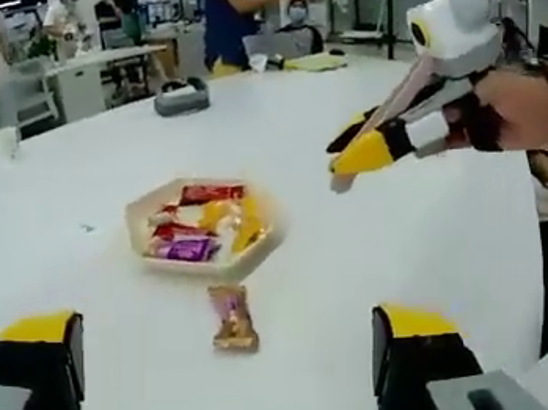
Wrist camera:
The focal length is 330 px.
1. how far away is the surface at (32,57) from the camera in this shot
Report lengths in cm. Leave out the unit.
212.1
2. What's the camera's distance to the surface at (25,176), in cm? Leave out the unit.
57.3
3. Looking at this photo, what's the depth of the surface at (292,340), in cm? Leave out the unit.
30.7
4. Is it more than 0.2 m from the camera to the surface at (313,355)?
Yes.
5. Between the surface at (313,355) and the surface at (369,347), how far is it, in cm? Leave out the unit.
5.6
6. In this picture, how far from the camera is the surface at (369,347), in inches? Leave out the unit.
11.6
